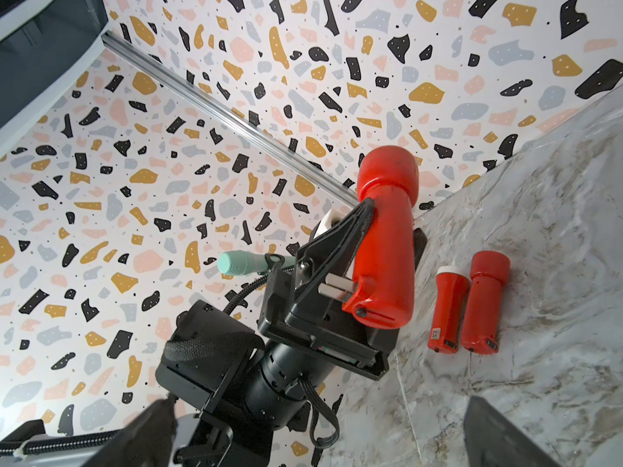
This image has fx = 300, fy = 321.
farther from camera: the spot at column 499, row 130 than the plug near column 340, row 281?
yes
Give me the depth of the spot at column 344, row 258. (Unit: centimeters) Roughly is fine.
Depth: 18 cm.
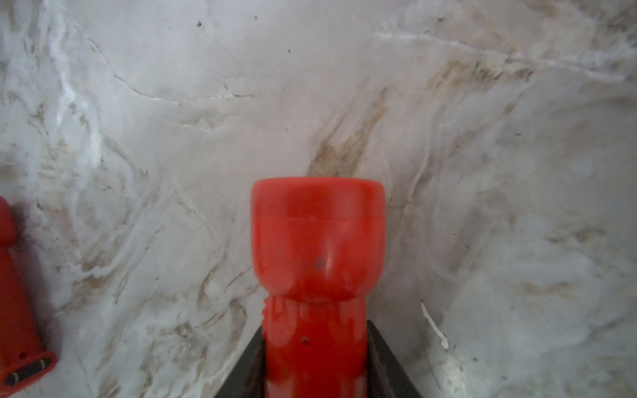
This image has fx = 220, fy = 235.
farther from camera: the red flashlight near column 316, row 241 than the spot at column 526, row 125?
no
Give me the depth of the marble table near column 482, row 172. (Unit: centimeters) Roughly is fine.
Depth: 9 cm.
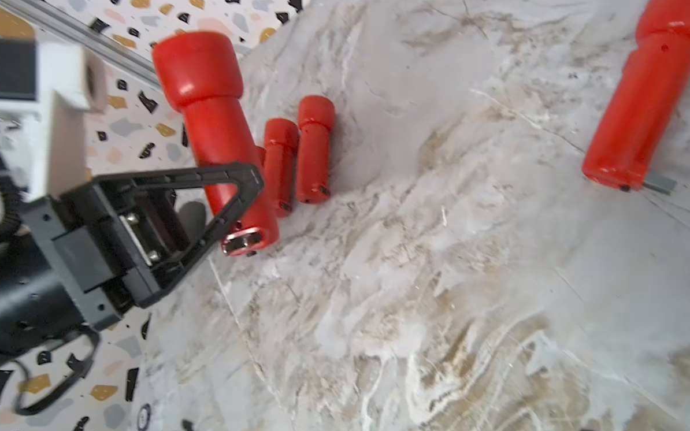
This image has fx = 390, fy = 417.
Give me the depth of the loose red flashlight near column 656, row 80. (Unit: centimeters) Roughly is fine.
Depth: 22 cm.
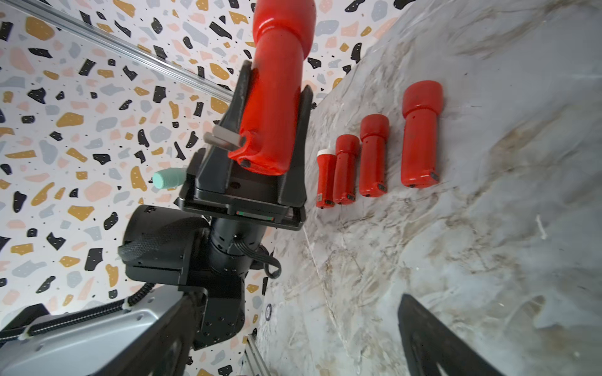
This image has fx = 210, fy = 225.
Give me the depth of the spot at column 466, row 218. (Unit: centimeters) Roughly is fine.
Depth: 21 cm.
